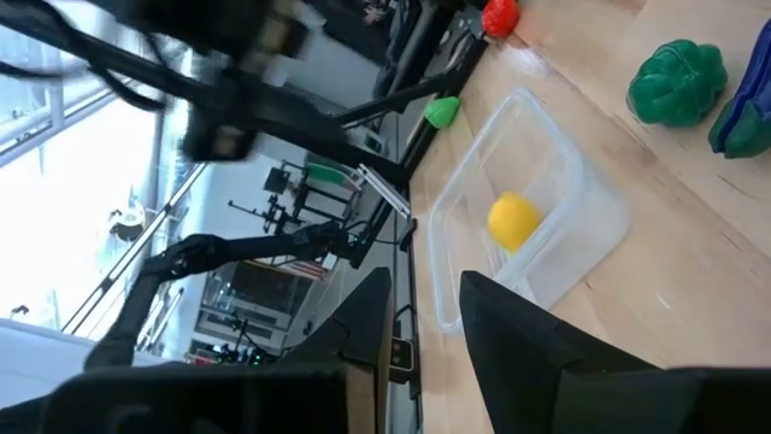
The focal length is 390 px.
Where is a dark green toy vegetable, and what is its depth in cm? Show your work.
Location: (676, 86)
Edge pixels: (651, 56), (706, 111)
Size in pixels = sqrt((706 - 651)^2 + (111 - 56)^2) = 78 px
Physical size ≈ 4.5 cm
Depth = focal length * physical size / size in pixels = 390 * 4.5 / 78 = 22.5 cm
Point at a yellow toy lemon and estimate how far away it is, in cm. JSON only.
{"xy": [515, 216], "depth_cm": 31.7}
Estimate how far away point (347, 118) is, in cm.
74.7
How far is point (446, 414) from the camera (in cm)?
38.7
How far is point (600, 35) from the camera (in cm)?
36.8
